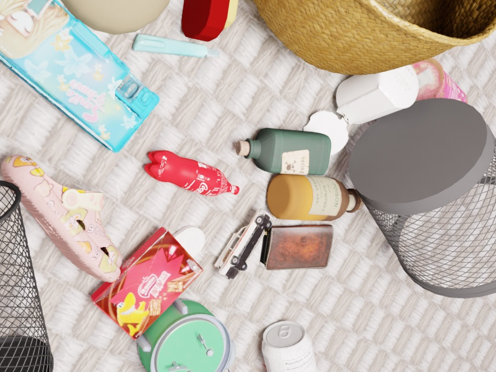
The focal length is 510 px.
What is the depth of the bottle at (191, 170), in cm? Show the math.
Edge pixels: (148, 158), (239, 189)
Real size parallel to the image plane: about 13.0 cm
Size in the image = sqrt((239 - 148)^2 + (189 - 158)^2) = 96 px
Distance = focal length * real size / size in the image = 510 * 13.0 / 96 = 69.1 cm
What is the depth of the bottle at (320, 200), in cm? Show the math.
Edge pixels: (265, 196), (361, 200)
Real size parallel to the image plane: about 14.6 cm
Size in the image = sqrt((361 - 265)^2 + (200 - 196)^2) = 96 px
Distance = focal length * real size / size in the image = 510 * 14.6 / 96 = 77.6 cm
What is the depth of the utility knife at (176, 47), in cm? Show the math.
Edge pixels: (133, 42), (218, 51)
Real size parallel to the image plane: about 11.2 cm
Size in the image = sqrt((218 - 133)^2 + (51 - 42)^2) = 85 px
Distance = focal length * real size / size in the image = 510 * 11.2 / 85 = 67.2 cm
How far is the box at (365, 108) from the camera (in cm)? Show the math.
Edge pixels: (307, 131), (411, 65)
Real size parallel to the image plane: about 18.2 cm
Size in the image = sqrt((411 - 307)^2 + (131 - 65)^2) = 123 px
Distance = focal length * real size / size in the image = 510 * 18.2 / 123 = 75.5 cm
